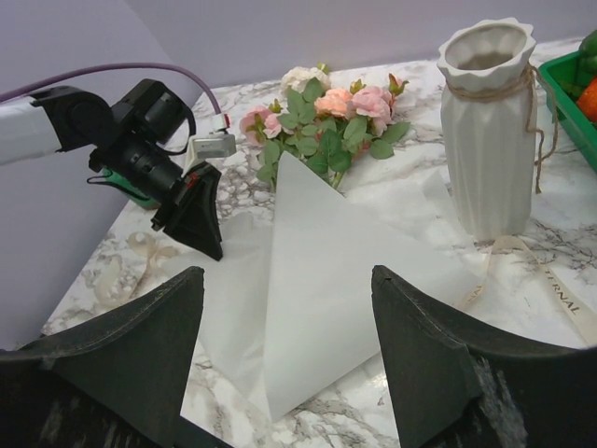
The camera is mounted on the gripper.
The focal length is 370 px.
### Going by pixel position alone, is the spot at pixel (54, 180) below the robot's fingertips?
No.

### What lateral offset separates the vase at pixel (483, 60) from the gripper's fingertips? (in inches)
Should be 6.6 inches right.

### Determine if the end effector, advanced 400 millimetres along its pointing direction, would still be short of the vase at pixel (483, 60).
No.

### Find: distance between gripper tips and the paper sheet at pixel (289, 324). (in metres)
My estimate: 0.295 metres.

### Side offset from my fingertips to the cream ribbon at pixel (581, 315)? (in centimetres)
About 28.8 centimetres right.

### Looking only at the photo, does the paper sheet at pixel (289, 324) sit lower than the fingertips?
Yes.

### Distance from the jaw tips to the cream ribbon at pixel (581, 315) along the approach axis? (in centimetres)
The cream ribbon at pixel (581, 315) is 8.3 centimetres ahead.

